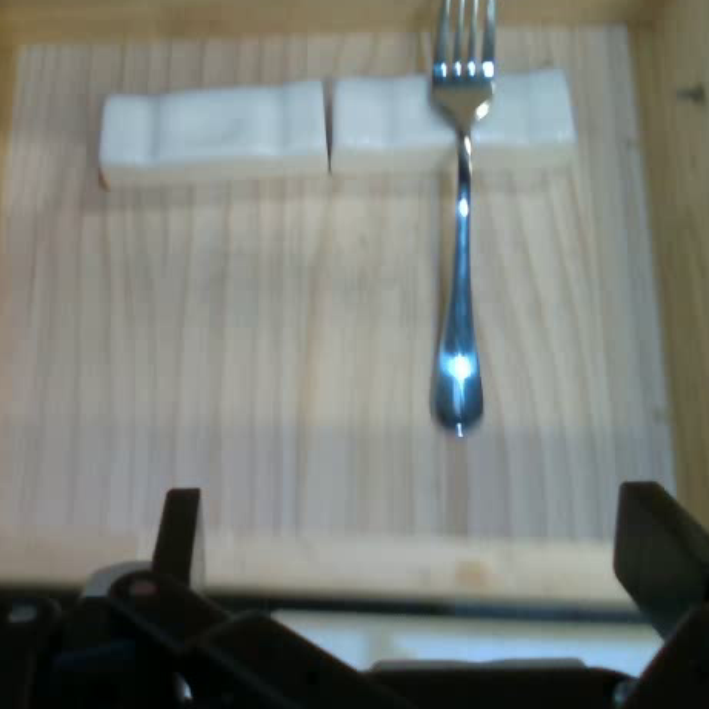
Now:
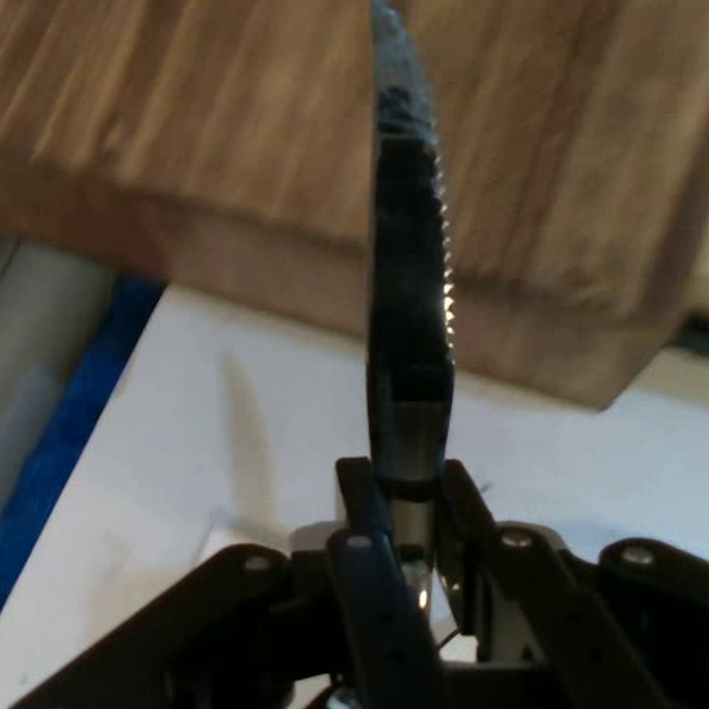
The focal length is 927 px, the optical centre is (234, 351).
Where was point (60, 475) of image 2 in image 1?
out of view
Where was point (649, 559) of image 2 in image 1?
on the gripper
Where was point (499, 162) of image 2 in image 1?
out of view
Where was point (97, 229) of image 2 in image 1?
out of view
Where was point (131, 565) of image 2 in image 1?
out of view
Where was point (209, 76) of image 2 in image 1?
out of view
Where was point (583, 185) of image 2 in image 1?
out of view
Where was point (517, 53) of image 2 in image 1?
out of view
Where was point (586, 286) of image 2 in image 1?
out of view
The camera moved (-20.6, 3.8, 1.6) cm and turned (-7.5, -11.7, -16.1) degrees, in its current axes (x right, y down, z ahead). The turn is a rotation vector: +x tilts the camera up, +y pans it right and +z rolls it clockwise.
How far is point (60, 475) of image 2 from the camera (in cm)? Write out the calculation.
Match in image 1: out of view, so can't triangulate
Depth by eye ≈ 66.2 cm
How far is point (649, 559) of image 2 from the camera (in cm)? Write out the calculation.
Match in image 1: it moves with the camera, so can't triangulate
Depth by eye ≈ 13.5 cm
